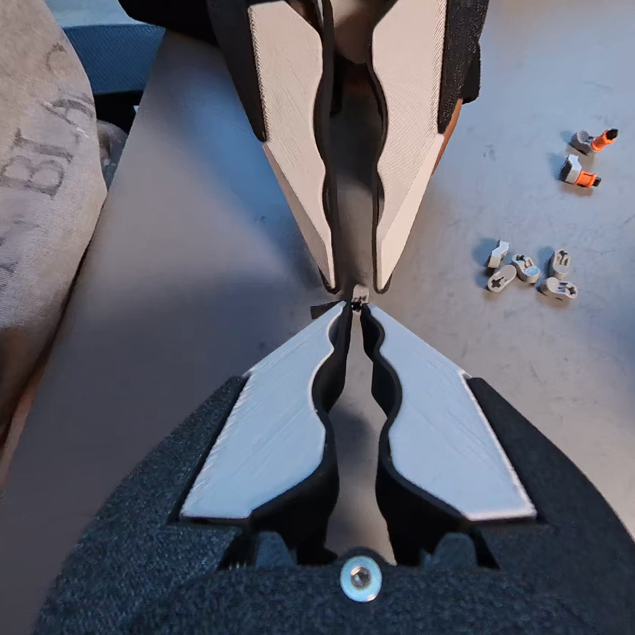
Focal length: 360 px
Q1. Depth-wise, which is further back, the spot at (x=404, y=230) or the spot at (x=631, y=5)?
A1. spot at (x=631, y=5)

Q2. Give me the depth of the spot at (x=171, y=296). Answer in inches. Number only.
A2. 7.8

Q3. How far away from the viewer does the spot at (x=180, y=447) sit (inches)? Number only.
A3. 3.1

Q4. How far does the spot at (x=396, y=100) lie from the point of view of this shot (inches)? Number only.
A4. 5.3

Q5. I want to know how far the spot at (x=396, y=100) is from the spot at (x=29, y=320). Answer in inches. Number only.
A5. 7.1

Q6. What's the depth of the spot at (x=29, y=320) in this frame (inches)? Number only.
A6. 7.0

